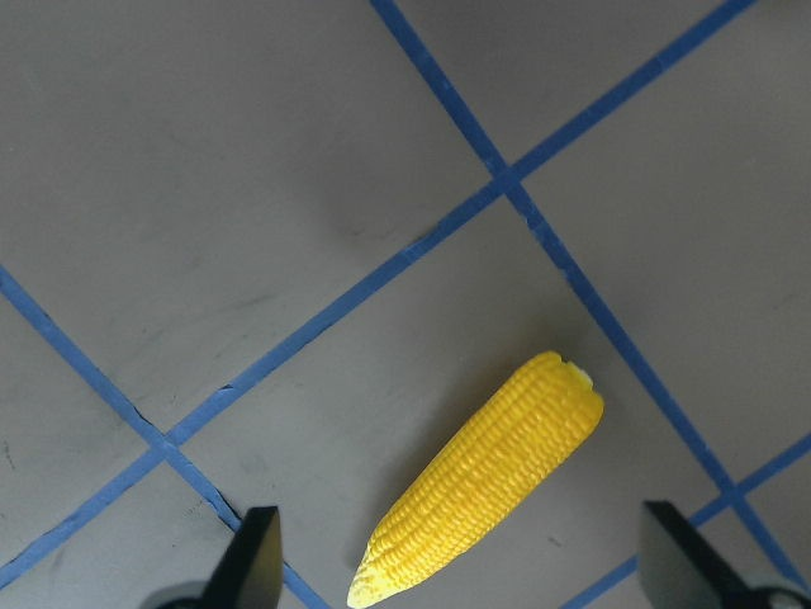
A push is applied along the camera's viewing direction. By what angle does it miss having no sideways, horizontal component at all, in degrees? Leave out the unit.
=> 13
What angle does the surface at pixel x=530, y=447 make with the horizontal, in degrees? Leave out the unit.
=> 4
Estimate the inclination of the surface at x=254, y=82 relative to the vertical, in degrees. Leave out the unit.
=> 90
